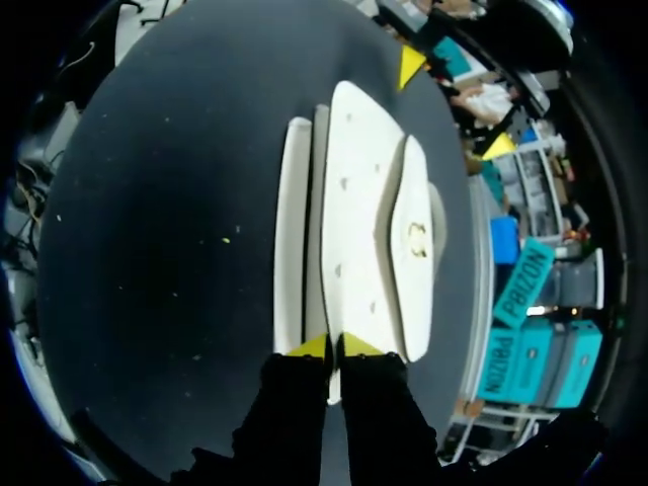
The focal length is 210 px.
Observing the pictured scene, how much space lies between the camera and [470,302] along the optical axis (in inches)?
16.66

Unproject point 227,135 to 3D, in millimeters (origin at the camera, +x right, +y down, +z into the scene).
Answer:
(-74, -81, 120)

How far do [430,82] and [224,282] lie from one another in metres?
0.716

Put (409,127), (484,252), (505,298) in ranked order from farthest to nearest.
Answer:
(484,252) → (505,298) → (409,127)

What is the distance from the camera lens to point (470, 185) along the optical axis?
777 millimetres

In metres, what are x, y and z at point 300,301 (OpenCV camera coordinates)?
(-0.024, 0.035, 0.148)

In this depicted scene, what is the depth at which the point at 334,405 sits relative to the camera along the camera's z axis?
0.161m

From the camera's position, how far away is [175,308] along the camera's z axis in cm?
9.6

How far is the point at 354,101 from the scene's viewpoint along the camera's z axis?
11.9 centimetres

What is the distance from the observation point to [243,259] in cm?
12.7

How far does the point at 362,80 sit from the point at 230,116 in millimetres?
206

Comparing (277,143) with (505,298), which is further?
(505,298)

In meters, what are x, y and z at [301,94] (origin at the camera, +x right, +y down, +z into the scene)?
(-0.031, -0.146, 0.160)

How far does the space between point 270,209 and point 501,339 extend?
0.975 meters

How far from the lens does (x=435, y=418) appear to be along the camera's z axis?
0.322m

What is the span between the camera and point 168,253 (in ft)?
0.315

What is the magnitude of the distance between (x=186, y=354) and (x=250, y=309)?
5.3 cm

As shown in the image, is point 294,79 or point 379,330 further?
point 294,79

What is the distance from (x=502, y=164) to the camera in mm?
1876

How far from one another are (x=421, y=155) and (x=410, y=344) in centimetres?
16.9

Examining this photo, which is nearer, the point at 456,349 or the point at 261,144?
the point at 261,144

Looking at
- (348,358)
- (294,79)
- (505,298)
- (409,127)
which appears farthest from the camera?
(505,298)

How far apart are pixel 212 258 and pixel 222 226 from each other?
0.068 ft
